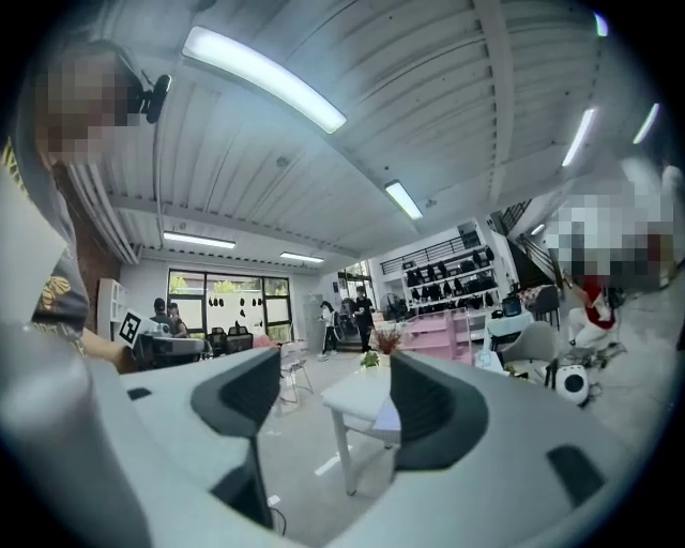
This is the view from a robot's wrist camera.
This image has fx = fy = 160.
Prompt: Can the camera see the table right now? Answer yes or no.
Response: Yes

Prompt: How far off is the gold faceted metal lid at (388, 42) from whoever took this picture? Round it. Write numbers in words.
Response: Not visible

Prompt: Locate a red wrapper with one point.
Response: No red wrapper visible

